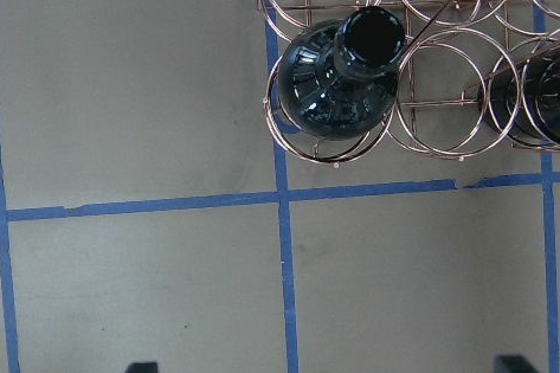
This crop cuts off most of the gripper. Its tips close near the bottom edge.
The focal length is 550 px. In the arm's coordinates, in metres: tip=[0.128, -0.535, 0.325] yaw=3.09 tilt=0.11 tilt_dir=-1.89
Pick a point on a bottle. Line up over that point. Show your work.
Bottle: at (362, 51)
Going straight down, the gripper lands at: (286, 240)
Error right in the picture ≈ 0.024 m
Error up in the picture ≈ 0.108 m
Picture right, in the arm's axes = (cos(yaw), sin(yaw)) = (cos(3.09), sin(3.09)) = (-0.999, 0.052)
Picture up, in the arm's axes = (-sin(yaw), cos(yaw)) = (-0.052, -0.999)
Move = error right × picture right + error up × picture up = 0.024 × (-0.999, 0.052) + 0.108 × (-0.052, -0.999) = (-0.030, -0.107) m
Goal = tip + move = (0.128, -0.535) + (-0.030, -0.107) = (0.098, -0.642) m
Length of the move = √((-0.030)² + (-0.107)²) = 0.111 m
Lined up before the move (within 0.02 m)? 0.111 ≥ 0.02, so no
